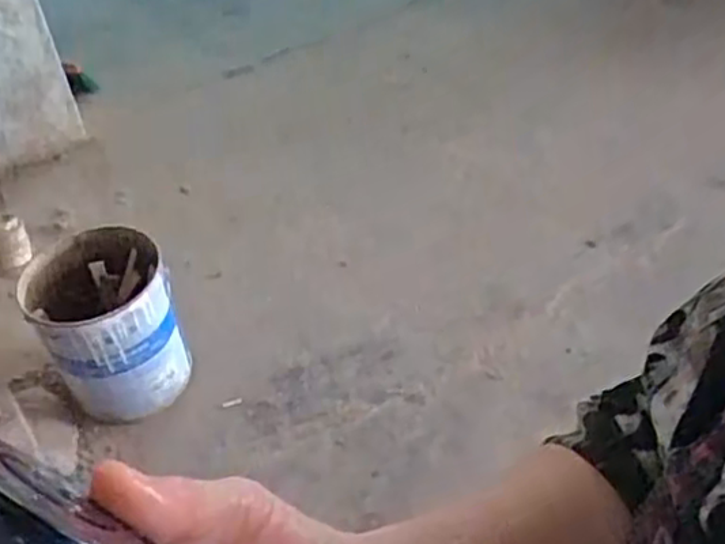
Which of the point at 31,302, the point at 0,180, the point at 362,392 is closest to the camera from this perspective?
the point at 31,302

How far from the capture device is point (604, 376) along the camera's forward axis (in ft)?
5.82

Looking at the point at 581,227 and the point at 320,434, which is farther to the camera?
the point at 581,227

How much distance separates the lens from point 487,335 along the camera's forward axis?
5.960 ft

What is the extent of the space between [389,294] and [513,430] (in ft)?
1.43

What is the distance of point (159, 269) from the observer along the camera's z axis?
5.408 feet

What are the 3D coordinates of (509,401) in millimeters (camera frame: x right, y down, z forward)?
(305, 271, 1707)

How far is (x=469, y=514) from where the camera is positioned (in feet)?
1.03

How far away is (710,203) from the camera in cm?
199.1

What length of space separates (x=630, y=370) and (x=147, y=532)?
1.70 meters

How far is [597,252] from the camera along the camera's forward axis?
192.5 cm

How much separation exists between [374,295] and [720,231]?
2.738 feet

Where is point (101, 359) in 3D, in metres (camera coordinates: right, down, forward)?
(-0.518, 0.174, 1.577)

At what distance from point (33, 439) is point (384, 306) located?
81.6 cm

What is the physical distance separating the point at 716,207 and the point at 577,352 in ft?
1.76

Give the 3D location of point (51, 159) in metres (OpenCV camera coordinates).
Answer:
(-1.017, -0.367, 2.588)

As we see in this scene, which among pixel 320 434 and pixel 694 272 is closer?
pixel 320 434

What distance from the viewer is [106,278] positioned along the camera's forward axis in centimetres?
168.8

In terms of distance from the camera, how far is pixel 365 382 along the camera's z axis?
1.77 metres

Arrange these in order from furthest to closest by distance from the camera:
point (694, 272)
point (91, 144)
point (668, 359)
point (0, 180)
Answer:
point (91, 144) > point (0, 180) > point (694, 272) > point (668, 359)

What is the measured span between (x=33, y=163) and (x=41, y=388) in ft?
3.23

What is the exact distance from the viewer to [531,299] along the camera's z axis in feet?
6.12

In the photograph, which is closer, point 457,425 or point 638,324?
point 457,425
